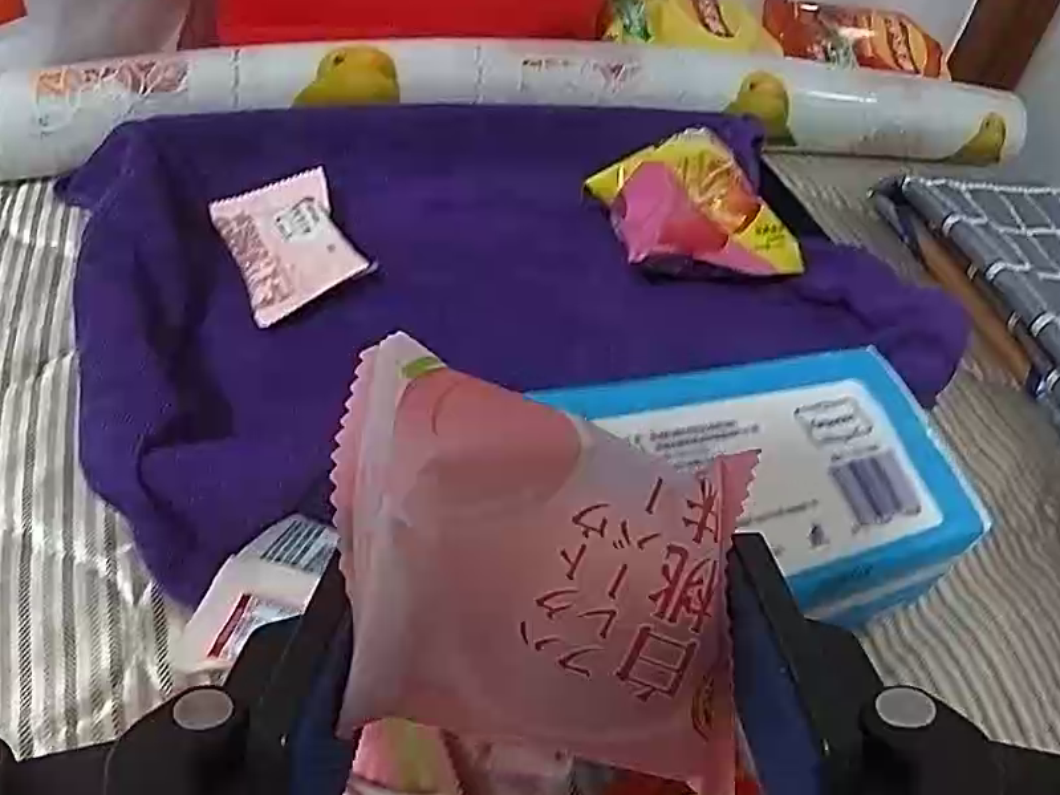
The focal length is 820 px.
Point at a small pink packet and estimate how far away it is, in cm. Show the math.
Pixel: (287, 242)
Opposite edges: (238, 266), (331, 218)
Size in the image = sqrt((331 - 238)^2 + (266 - 218)^2) = 105 px
Physical size ≈ 4.4 cm
Depth = focal length * physical size / size in the image = 820 * 4.4 / 105 = 34.4 cm
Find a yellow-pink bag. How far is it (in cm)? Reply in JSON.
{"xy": [691, 209], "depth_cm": 37.1}
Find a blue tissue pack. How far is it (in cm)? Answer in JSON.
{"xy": [811, 473], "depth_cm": 24.5}
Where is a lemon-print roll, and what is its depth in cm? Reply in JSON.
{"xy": [366, 94], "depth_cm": 38.0}
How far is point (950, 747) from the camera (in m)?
0.065
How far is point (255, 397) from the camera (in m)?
0.287
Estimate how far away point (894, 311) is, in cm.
35.5
